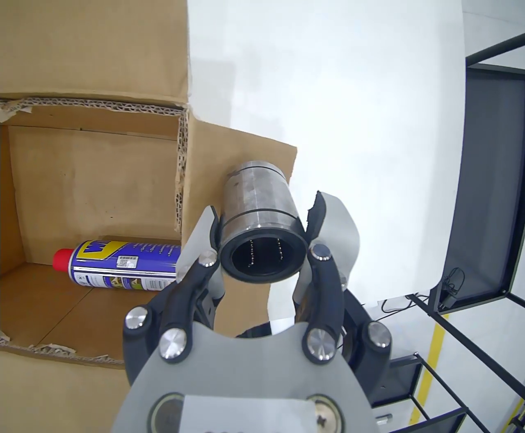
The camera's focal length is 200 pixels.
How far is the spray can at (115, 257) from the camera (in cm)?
27.0
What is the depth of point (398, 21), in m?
0.256
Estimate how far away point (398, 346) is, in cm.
118.1
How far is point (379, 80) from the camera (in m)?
0.278
